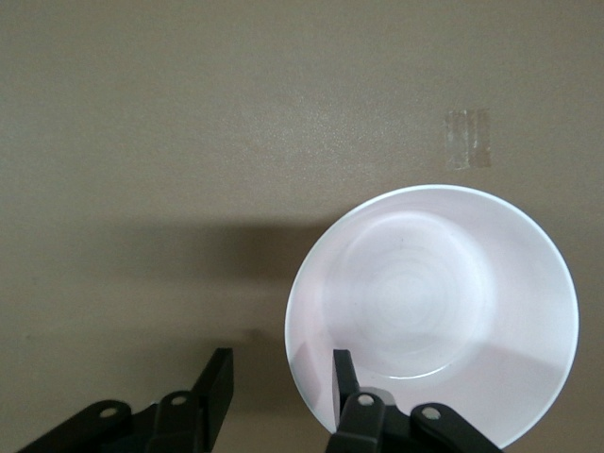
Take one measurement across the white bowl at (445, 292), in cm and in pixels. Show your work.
Real size ≈ 12.0 cm
Opposite edges: (289, 299), (577, 325)
Size in pixels = √((577 − 289)² + (325 − 299)²) = 289 px
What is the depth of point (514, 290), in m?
0.175
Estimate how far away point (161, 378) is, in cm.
19.7
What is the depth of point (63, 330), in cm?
19.5
